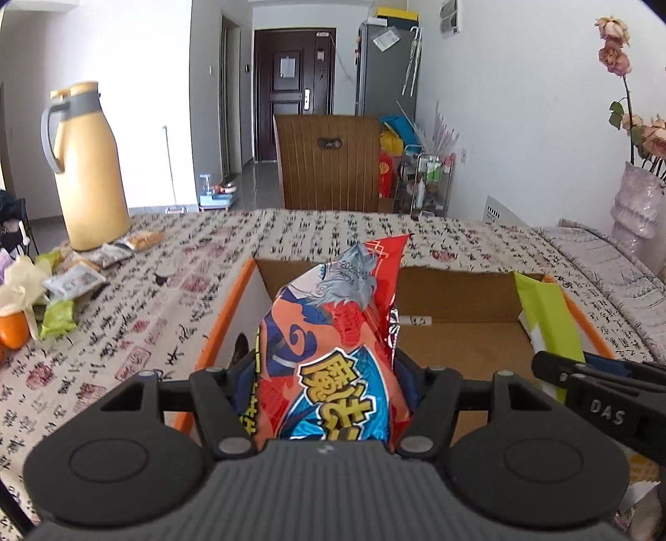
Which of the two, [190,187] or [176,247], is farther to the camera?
[190,187]

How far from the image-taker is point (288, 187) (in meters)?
1.03

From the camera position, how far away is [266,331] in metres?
0.13

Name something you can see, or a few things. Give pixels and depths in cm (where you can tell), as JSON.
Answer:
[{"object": "yellow thermos jug", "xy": [90, 166], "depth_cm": 39.2}, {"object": "open cardboard box", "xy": [457, 345], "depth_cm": 29.5}, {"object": "patterned tablecloth", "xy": [167, 299], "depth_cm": 34.3}, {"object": "orange", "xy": [14, 329]}]

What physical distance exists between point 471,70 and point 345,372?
1.98 m

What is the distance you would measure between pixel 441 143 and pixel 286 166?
1.48 metres

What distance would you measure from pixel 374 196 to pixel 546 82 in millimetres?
876

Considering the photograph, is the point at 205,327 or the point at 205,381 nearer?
the point at 205,381

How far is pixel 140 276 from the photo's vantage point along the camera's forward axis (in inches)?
15.03

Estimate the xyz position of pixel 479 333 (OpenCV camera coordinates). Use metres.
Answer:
(0.166, 0.060, 0.309)

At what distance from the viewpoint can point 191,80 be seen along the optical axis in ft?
6.63

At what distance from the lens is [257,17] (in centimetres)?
315.8

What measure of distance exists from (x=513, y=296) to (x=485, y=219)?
1284mm

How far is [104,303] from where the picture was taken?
32.7 centimetres

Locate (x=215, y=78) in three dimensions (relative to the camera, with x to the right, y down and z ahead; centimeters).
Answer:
(-113.9, -202.5, 253.8)

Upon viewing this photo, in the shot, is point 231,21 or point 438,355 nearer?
point 438,355

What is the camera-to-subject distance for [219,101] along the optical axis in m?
2.81

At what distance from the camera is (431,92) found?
2.10m
